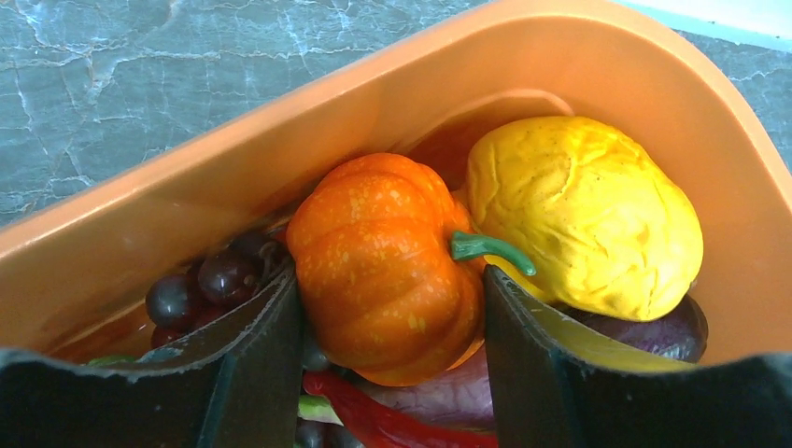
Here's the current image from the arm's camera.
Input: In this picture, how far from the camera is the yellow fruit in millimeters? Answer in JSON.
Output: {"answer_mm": 130}
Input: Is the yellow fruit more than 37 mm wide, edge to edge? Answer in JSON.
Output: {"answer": true}
